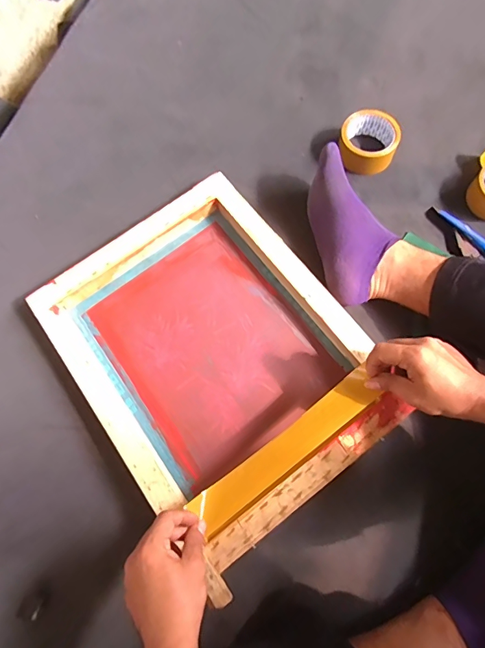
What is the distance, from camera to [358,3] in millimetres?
790

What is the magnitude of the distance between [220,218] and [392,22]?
53.0cm

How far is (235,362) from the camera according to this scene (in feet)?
2.060

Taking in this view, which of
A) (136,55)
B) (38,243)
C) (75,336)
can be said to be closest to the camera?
(75,336)

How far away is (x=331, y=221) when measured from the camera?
0.615m

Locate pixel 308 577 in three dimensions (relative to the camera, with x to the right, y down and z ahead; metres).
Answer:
(0.084, 0.323, 0.530)

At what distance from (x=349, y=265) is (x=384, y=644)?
46.3 cm

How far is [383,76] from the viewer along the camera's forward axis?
2.449 ft

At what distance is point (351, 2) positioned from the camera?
2.592 feet

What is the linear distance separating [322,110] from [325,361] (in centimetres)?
46.5

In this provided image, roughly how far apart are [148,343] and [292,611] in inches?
15.99

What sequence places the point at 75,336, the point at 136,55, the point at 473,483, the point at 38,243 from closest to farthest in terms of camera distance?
the point at 473,483, the point at 75,336, the point at 38,243, the point at 136,55

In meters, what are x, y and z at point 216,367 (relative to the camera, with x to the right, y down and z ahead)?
(-0.040, 0.066, 0.627)

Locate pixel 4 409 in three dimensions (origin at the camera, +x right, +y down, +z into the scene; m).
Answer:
(-0.354, 0.127, 0.619)

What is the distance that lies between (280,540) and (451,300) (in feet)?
1.283

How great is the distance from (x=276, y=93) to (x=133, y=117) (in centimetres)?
26.5

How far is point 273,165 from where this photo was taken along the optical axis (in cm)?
72.9

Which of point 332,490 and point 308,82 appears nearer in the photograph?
point 332,490

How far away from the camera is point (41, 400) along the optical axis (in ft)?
2.032

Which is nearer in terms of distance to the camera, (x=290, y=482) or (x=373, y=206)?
(x=290, y=482)

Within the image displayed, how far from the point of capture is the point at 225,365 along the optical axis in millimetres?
627

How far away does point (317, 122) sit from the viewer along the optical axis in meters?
0.747

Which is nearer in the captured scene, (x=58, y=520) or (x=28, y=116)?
(x=58, y=520)
